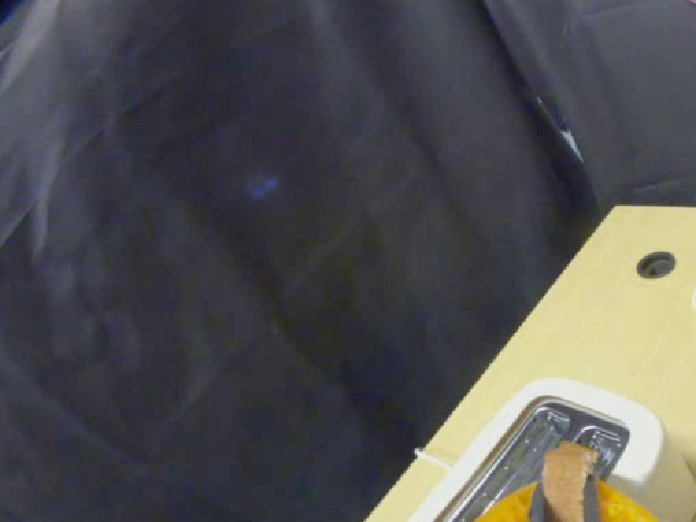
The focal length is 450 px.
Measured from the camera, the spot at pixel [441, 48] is seven hundred twenty-six millimetres away.
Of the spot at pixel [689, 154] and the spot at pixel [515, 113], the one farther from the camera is the spot at pixel [515, 113].
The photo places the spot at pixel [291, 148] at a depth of six hundred ninety-nine millimetres.
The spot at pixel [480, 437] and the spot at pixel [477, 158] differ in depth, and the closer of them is the spot at pixel [480, 437].
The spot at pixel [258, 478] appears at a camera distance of six hundred forty-eight millimetres.
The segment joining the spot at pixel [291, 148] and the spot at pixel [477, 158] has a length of three hundred twenty-five millimetres.
